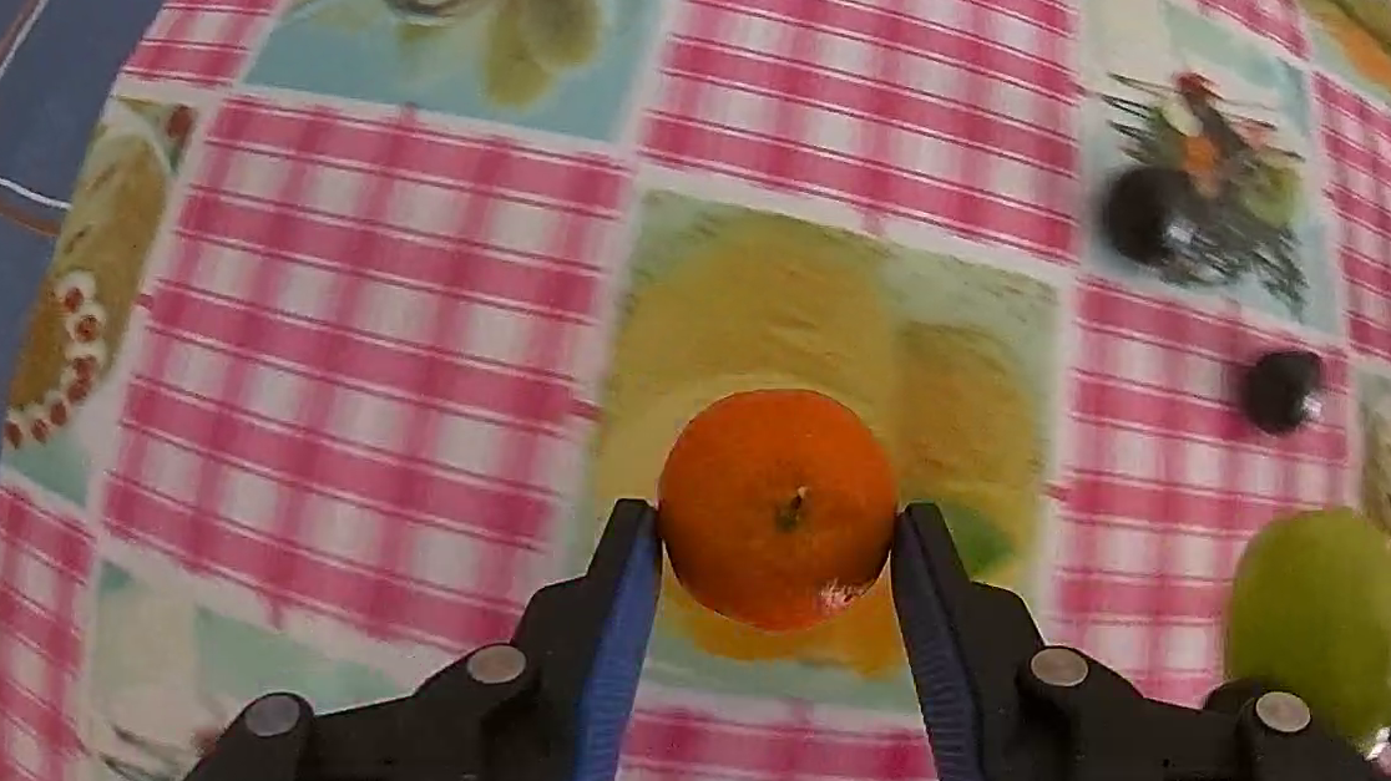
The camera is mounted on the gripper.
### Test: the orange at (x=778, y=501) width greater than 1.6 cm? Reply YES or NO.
YES

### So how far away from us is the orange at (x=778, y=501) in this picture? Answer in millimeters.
Around 110 mm

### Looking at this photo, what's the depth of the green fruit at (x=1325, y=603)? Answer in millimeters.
Around 89 mm

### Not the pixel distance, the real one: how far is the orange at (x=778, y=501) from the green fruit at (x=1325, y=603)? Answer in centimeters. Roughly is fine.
Around 9 cm

